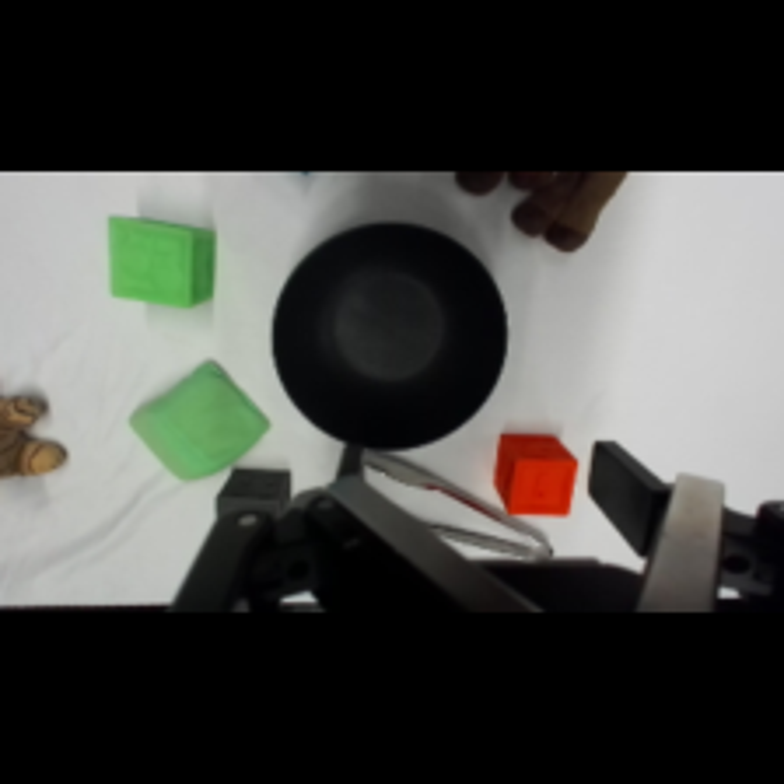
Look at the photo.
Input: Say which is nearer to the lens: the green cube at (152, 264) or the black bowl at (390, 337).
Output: The green cube.
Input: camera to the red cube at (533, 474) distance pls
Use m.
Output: 0.362 m.
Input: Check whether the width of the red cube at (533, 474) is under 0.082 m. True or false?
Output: True.
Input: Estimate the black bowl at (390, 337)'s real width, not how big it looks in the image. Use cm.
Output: 17.5 cm.
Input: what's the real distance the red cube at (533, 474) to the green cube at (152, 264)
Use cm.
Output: 33.9 cm.
